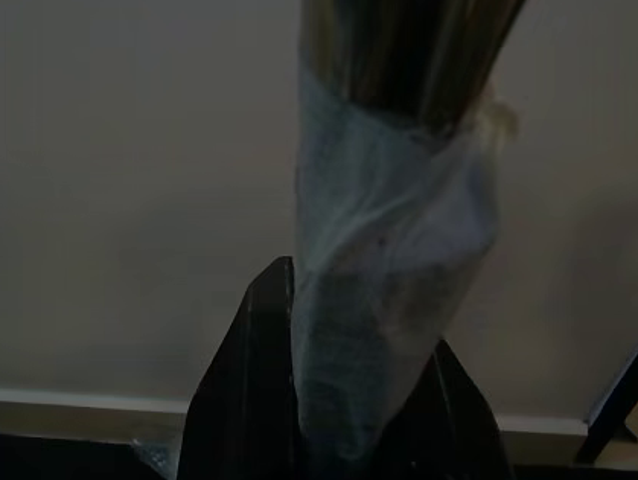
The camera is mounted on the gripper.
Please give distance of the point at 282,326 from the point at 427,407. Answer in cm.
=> 2 cm.
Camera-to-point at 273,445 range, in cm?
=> 6 cm.
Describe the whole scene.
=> The scene is dim, with a plain wall filling the background and a pale strip running along its bottom. In front, two dark pointed gripper fingers rise from the lower edge on either side of a wrapped object with a shiny, brownish upper part. Part of a dark, slanted object shows at the lower right.
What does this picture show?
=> It shows a shiny, rod-like object with its lower part wrapped in pale, cloudy material, seen between two dark gripper fingers in front of a plain wall.
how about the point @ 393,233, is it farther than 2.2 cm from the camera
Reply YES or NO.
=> YES.
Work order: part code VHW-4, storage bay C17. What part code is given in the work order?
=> The part code is VHW-4.
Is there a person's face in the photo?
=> No, there isn't.
